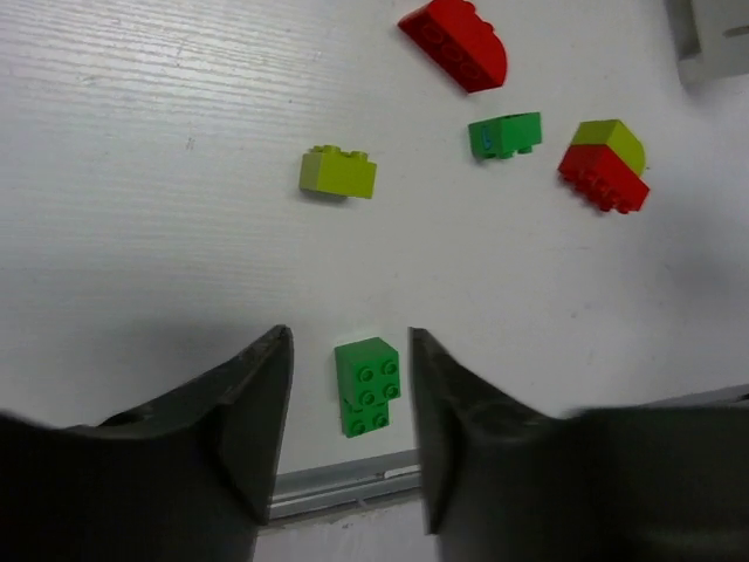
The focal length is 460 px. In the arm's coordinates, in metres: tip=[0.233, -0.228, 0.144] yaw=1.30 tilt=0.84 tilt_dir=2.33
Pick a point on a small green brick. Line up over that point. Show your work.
Small green brick: at (334, 172)
Spot straight below the gripper: (243, 277)
Gap right in the picture ≈ 0.039 m
Gap up in the picture ≈ 0.057 m
Picture right, in the arm's axes = (cos(yaw), sin(yaw)) = (cos(1.30), sin(1.30)) = (0.267, 0.964)
Picture up, in the arm's axes = (-sin(yaw), cos(yaw)) = (-0.964, 0.267)
Move = gap right · picture right + gap up · picture up = 0.039 · (0.267, 0.964) + 0.057 · (-0.964, 0.267) = (-0.045, 0.053) m
Goal = tip + move = (0.233, -0.228) + (-0.045, 0.053) = (0.188, -0.175) m
Length of the move = √((-0.045)² + 0.053²) = 0.070 m
Lined up before moving (within 0.02 m)? 0.070 ≥ 0.02, so no
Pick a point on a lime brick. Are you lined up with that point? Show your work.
Lime brick: at (612, 134)
Spot straight below the gripper: (243, 277)
Gap right in the picture ≈ 0.241 m
Gap up in the picture ≈ 0.088 m
Picture right, in the arm's axes = (cos(yaw), sin(yaw)) = (cos(1.30), sin(1.30)) = (0.267, 0.964)
Picture up, in the arm's axes = (-sin(yaw), cos(yaw)) = (-0.964, 0.267)
Move = gap right · picture right + gap up · picture up = 0.241 · (0.267, 0.964) + 0.088 · (-0.964, 0.267) = (-0.020, 0.256) m
Goal = tip + move = (0.233, -0.228) + (-0.020, 0.256) = (0.213, 0.028) m
Length of the move = √((-0.020)² + 0.256²) = 0.257 m
Lined up (within 0.02 m)? 0.257 ≥ 0.02, so no
